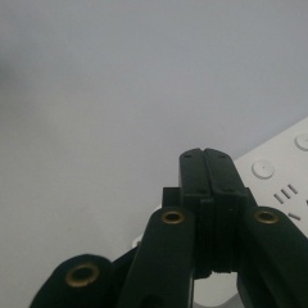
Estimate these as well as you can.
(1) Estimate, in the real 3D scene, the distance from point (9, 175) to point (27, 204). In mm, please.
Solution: 34
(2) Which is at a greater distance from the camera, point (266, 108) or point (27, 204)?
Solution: point (266, 108)
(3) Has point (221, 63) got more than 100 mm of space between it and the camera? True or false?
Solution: True.
